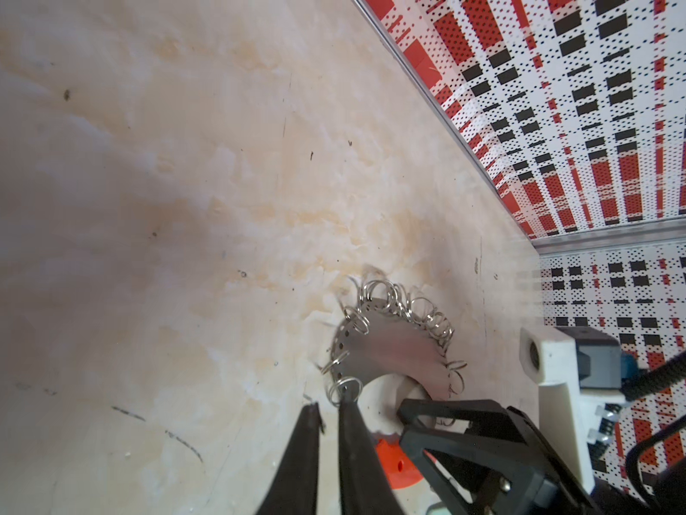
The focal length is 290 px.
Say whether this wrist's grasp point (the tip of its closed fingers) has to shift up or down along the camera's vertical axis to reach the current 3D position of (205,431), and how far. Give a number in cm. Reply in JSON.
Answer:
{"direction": "down", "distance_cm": 2.7}

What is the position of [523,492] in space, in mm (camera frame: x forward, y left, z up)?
(182, -109, -133)

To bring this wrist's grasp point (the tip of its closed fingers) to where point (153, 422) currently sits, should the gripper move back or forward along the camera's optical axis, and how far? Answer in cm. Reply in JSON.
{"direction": "forward", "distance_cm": 2.5}

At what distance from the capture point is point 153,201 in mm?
129

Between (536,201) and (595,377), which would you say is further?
(536,201)

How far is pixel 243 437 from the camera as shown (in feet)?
0.48

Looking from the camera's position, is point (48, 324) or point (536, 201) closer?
point (48, 324)

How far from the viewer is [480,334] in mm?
389

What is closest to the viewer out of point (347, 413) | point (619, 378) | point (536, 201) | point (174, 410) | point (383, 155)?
point (347, 413)

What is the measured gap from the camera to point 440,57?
0.38 metres

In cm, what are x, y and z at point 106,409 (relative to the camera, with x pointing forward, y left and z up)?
(10.9, 9.3, -5.6)

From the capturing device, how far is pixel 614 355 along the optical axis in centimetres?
18.9

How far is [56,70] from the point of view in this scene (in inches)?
4.30

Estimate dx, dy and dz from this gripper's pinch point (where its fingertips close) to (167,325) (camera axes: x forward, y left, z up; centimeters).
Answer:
(3.4, 7.5, 2.1)

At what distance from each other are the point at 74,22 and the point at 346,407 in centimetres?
17.8

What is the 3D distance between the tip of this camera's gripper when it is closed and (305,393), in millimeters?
90

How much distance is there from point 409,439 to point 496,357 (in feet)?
0.89

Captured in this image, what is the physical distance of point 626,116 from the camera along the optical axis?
1.384 feet

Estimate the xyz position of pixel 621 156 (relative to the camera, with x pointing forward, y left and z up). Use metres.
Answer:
(0.485, -0.446, 0.153)

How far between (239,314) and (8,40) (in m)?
0.13

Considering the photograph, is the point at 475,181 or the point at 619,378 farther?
the point at 475,181

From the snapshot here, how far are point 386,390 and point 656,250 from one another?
2.371 ft

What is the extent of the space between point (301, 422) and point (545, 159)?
60.3 cm

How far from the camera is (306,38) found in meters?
0.22

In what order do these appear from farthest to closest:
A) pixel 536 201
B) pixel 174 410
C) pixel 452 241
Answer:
pixel 536 201 → pixel 452 241 → pixel 174 410

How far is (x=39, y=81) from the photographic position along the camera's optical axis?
4.15 inches

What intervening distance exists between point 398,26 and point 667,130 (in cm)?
41.2
